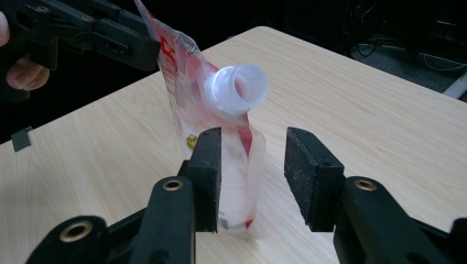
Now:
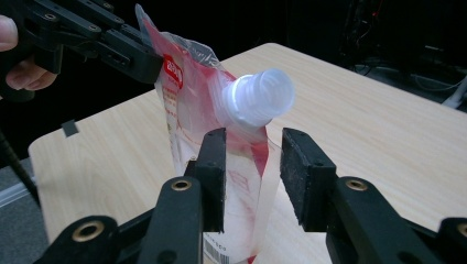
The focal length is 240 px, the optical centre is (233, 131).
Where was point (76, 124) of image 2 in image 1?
[29, 135]
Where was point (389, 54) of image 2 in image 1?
[395, 31]
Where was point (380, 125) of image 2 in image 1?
[387, 130]
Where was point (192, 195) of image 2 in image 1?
on the gripper
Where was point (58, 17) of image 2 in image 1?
moved
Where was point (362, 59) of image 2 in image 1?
[367, 38]
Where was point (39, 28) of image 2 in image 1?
moved
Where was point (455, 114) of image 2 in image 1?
out of view
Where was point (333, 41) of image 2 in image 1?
[335, 18]
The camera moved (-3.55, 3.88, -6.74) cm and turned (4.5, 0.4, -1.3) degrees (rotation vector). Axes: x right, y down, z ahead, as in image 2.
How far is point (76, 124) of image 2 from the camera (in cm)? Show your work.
In image 1: (29, 135)
Lens distortion: small
With the camera's turn undone = (29, 135) rotated by (-4.5, -0.4, 1.3) degrees = (25, 149)
Shift in x = 25 - 76 = -51 px
Pixels from centre = 25 - 233 = -208 px
Depth = (focal length * move right - pixels from centre * move ahead) / shift = (240 * (-3.55) - (-208) * (-6.74)) / (-51) = (-852 - 1401.92) / (-51) = -2253.92 / (-51) = 44.2 cm
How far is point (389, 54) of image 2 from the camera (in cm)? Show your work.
In image 1: (395, 31)
Lens distortion: small
With the camera's turn undone = (395, 31) rotated by (-4.5, -0.4, 1.3) degrees = (390, 56)
Shift in y = 56 - 54 = 2 px, too small to triangulate
Depth: about 167.4 cm
